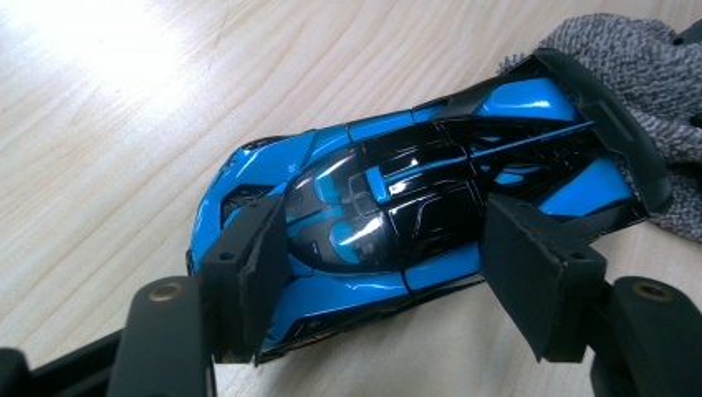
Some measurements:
point (542,156) distance from lens - 4.5 inches
point (197,42) depth - 7.0 inches
point (542,156) ↔ point (593,253) distance - 2.3 inches
which nearer point (406,38) or point (115,341) - point (115,341)
depth reading for point (123,227) - 5.3 inches
point (563,157) minus point (593,253) depth - 2.0 inches
measured distance point (123,227) to point (115,341) - 3.4 inches
